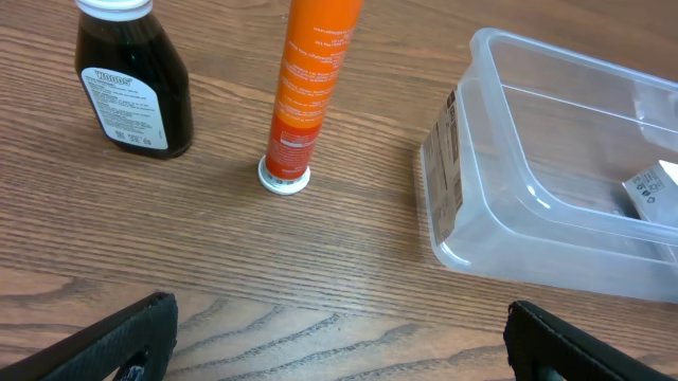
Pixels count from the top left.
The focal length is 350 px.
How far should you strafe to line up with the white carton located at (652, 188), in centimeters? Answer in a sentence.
The arm's lateral step to align the jaws with the white carton is 26.3 cm right.
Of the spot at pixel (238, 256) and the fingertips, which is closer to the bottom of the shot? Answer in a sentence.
The fingertips are nearer the bottom of the shot than the spot at pixel (238, 256).
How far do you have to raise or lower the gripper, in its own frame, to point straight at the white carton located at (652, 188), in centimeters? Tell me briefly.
It's 5.2 cm down in the gripper's frame.
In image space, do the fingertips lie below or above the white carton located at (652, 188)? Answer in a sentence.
In the image, the fingertips are below the white carton located at (652, 188).
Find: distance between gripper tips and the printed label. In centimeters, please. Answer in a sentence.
Right now, the printed label is 14.7 cm from the gripper tips.
